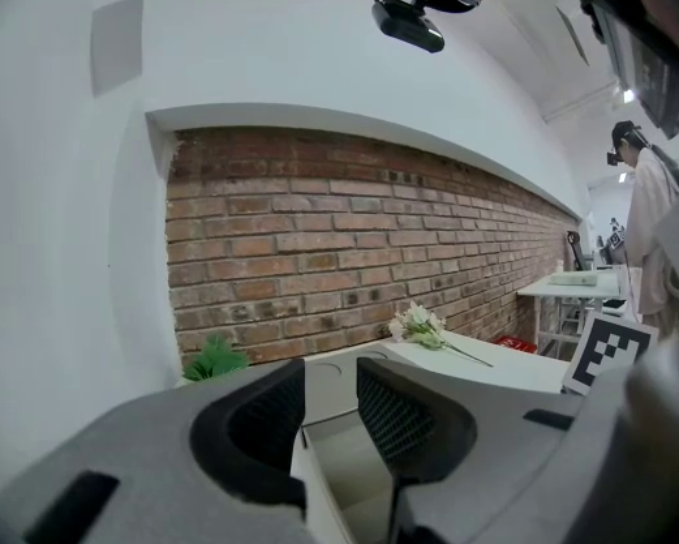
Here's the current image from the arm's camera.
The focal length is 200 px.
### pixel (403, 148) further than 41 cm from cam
yes

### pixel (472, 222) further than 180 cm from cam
no

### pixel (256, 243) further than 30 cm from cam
yes

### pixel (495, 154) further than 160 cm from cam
no

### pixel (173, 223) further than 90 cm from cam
no

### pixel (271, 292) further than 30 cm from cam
yes

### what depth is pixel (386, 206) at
~65.6 cm

